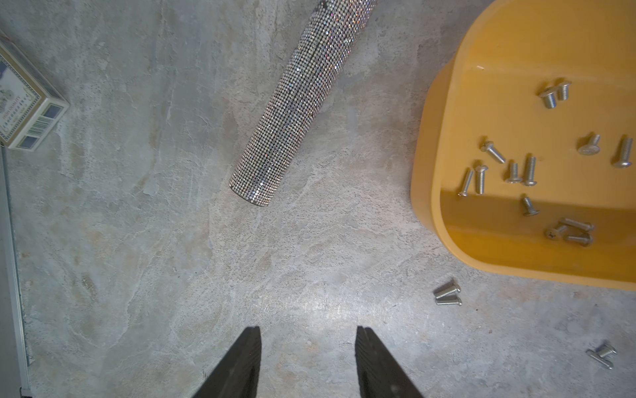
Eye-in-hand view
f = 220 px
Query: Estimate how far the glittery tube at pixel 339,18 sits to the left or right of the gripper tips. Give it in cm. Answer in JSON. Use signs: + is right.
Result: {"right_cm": 2.0}
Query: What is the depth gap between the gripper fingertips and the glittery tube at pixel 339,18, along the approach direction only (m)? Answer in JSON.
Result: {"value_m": 0.131}
